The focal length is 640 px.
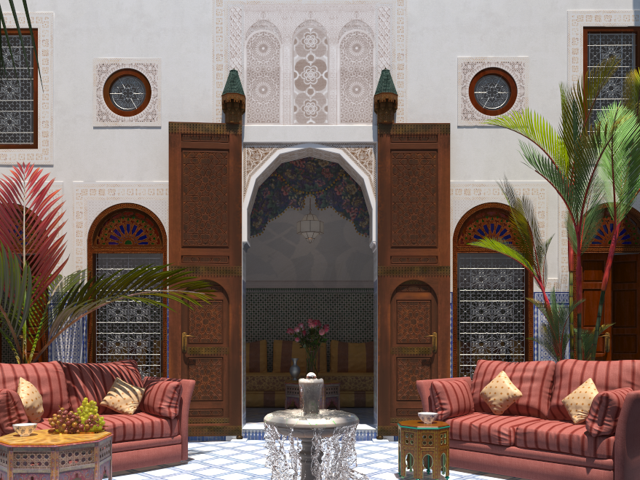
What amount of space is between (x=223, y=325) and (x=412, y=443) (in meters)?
2.05

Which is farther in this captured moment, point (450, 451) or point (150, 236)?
point (150, 236)

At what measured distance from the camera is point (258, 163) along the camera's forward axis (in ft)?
17.3

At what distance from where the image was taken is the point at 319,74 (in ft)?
17.7

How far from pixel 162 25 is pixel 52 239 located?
211 cm

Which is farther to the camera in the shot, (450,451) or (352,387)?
(352,387)

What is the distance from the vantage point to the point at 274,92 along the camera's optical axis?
5.37m

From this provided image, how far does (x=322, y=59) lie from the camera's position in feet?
17.8

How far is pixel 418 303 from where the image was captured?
5071 millimetres

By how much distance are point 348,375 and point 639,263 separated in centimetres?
293

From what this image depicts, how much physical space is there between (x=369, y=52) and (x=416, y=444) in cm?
327

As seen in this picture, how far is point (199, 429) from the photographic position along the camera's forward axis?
485 centimetres

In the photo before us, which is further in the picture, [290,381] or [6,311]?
[6,311]

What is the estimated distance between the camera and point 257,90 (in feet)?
17.6

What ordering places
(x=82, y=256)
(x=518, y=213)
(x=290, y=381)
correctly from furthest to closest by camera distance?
(x=290, y=381)
(x=82, y=256)
(x=518, y=213)

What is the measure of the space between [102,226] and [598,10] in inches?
171

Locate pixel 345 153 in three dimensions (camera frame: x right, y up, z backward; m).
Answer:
(0.20, 0.68, -5.30)

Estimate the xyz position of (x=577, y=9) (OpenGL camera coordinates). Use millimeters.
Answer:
(2065, 1821, -5511)

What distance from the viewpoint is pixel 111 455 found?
3.19 metres

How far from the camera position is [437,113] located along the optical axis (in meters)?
5.37

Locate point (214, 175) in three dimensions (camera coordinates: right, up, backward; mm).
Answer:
(-838, 497, -5179)

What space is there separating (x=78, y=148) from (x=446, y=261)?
309 cm

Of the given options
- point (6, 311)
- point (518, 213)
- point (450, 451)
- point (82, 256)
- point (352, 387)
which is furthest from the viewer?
point (6, 311)
